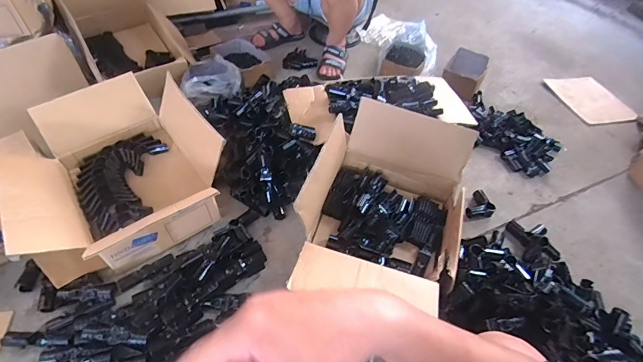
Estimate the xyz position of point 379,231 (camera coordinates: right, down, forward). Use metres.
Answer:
(0.144, 0.126, 0.937)

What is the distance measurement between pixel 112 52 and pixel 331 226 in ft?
3.57

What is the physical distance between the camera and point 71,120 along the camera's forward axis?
978 mm

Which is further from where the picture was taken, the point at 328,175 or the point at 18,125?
the point at 18,125

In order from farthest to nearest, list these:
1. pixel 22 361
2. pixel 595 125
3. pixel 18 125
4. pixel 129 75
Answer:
pixel 595 125, pixel 18 125, pixel 129 75, pixel 22 361

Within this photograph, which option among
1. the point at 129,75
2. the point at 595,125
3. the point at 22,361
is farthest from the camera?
the point at 595,125

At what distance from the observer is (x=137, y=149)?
3.307 feet

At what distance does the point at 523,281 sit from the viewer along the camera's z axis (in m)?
0.86

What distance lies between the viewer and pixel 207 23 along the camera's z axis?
5.611ft

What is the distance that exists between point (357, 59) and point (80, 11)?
3.666ft

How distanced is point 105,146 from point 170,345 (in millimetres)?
560

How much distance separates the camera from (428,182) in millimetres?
1014

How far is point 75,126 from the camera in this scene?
980 mm

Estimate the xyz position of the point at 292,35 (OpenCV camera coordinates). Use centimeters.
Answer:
(-13.2, -65.2, 169.4)

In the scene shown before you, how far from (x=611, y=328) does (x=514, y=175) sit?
0.49m

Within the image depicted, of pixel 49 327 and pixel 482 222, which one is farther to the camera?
pixel 482 222

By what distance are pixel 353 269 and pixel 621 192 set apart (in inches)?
38.88

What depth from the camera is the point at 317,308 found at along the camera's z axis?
27.0 centimetres

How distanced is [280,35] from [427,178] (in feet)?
3.37

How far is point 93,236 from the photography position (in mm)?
838

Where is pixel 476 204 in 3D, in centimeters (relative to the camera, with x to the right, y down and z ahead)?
(44.9, 6.8, 109.4)

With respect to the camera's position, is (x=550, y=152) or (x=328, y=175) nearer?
(x=328, y=175)

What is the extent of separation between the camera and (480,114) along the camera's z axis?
4.468 ft
